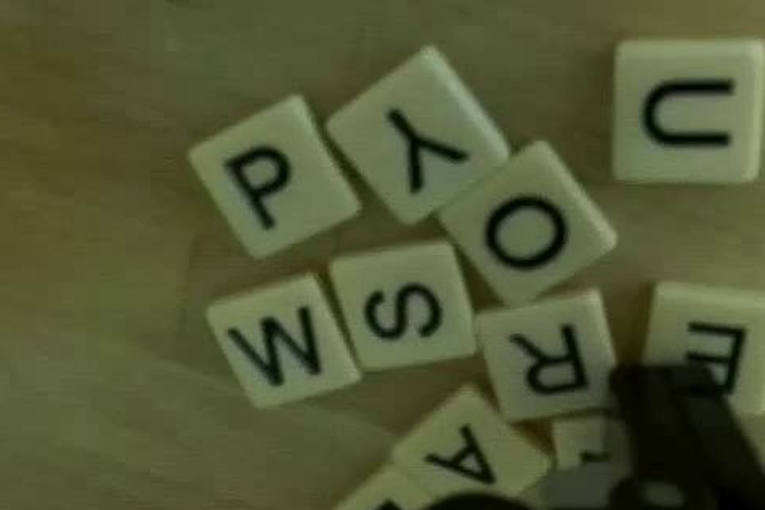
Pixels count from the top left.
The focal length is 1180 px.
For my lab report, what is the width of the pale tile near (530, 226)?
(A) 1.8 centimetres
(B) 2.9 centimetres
(A)

